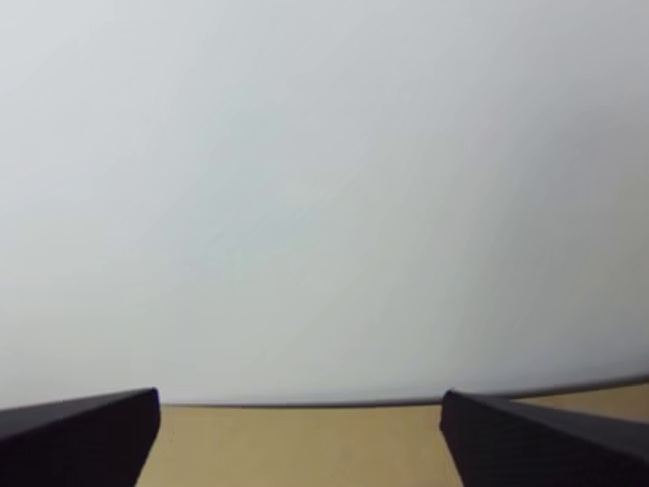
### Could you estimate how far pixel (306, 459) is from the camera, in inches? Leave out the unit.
22.0

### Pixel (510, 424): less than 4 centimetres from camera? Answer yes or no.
no

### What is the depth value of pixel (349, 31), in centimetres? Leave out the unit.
36.3

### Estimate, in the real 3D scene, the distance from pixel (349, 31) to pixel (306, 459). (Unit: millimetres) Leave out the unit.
485

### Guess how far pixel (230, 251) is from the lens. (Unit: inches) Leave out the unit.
19.2

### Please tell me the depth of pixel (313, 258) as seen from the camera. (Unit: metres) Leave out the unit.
0.495

